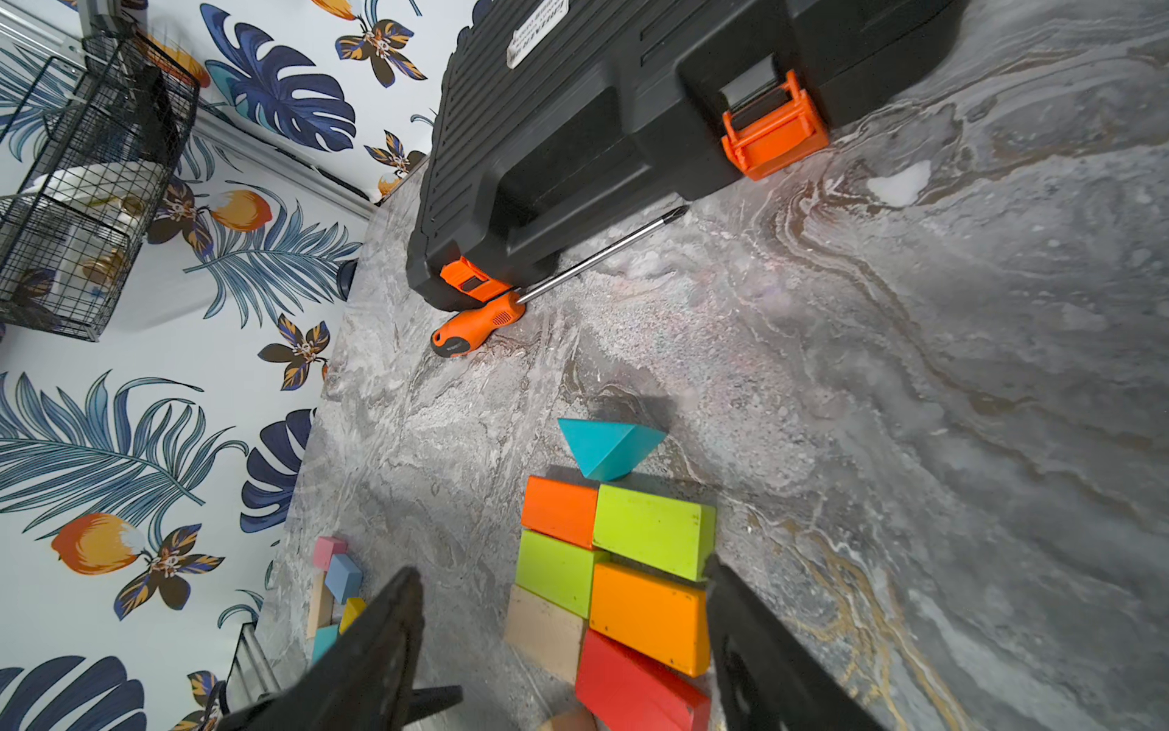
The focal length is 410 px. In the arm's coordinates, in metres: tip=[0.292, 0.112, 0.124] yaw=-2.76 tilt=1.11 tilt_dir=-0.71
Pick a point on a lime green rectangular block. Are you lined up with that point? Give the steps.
Lime green rectangular block: at (659, 531)
Going straight down, the gripper lands at: (757, 583)
Gap right in the image ≈ -0.037 m
Gap up in the image ≈ 0.020 m
Image right, in the arm's axes = (cos(yaw), sin(yaw)) = (cos(-2.76), sin(-2.76)) = (-0.928, -0.372)
Image up, in the arm's axes = (-sin(yaw), cos(yaw)) = (0.372, -0.928)
Move = gap right × image right + gap up × image up = -0.037 × (-0.928, -0.372) + 0.020 × (0.372, -0.928) = (0.042, -0.005) m
Target = tip + move = (0.292, 0.112) + (0.042, -0.005) = (0.334, 0.107) m
Distance to move = √(0.042² + (-0.005)²) = 0.042 m
Lined up (within 0.02 m)? 0.042 ≥ 0.02, so no
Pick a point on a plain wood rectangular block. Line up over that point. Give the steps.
Plain wood rectangular block: at (545, 630)
Going straight down, the gripper lands at: (757, 583)
Gap right in the image ≈ -0.115 m
Gap up in the image ≈ -0.024 m
Image right, in the arm's axes = (cos(yaw), sin(yaw)) = (cos(-2.76), sin(-2.76)) = (-0.928, -0.372)
Image up, in the arm's axes = (-sin(yaw), cos(yaw)) = (0.372, -0.928)
Move = gap right × image right + gap up × image up = -0.115 × (-0.928, -0.372) + (-0.024) × (0.372, -0.928) = (0.098, 0.065) m
Target = tip + move = (0.292, 0.112) + (0.098, 0.065) = (0.390, 0.177) m
Distance to move = √(0.098² + 0.065²) = 0.118 m
Lined up already (within 0.02 m)? 0.118 ≥ 0.02, so no
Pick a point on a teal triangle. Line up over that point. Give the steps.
Teal triangle: at (610, 448)
Going straight down, the gripper lands at: (757, 583)
Gap right in the image ≈ -0.052 m
Gap up in the image ≈ 0.058 m
Image right, in the arm's axes = (cos(yaw), sin(yaw)) = (cos(-2.76), sin(-2.76)) = (-0.928, -0.372)
Image up, in the arm's axes = (-sin(yaw), cos(yaw)) = (0.372, -0.928)
Move = gap right × image right + gap up × image up = -0.052 × (-0.928, -0.372) + 0.058 × (0.372, -0.928) = (0.070, -0.034) m
Target = tip + move = (0.292, 0.112) + (0.070, -0.034) = (0.362, 0.078) m
Distance to move = √(0.070² + (-0.034)²) = 0.078 m
Lined up already (within 0.02 m)? 0.078 ≥ 0.02, so no
